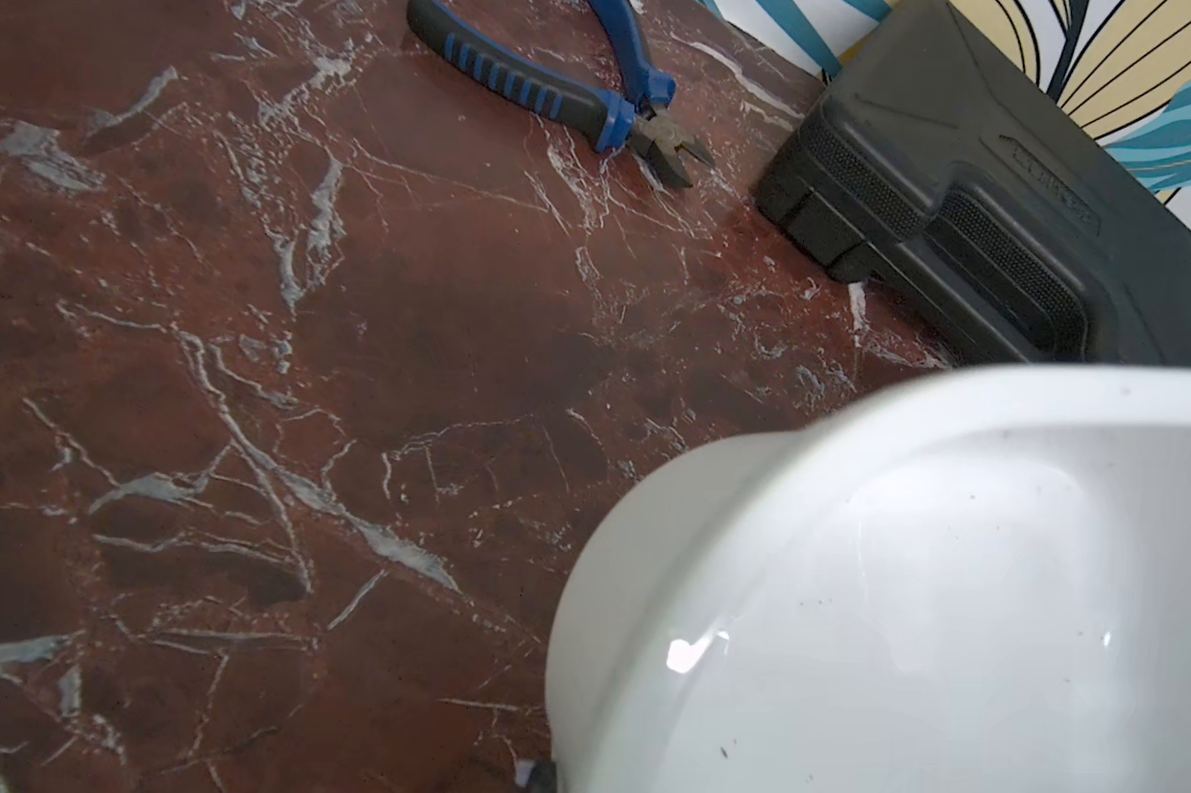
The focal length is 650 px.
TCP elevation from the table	0.10 meters.
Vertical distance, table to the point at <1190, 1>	0.12 meters.
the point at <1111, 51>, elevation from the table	0.08 meters.
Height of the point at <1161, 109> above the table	0.07 meters.
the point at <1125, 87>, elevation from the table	0.07 meters.
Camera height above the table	0.21 meters.
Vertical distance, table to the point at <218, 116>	0.00 meters.
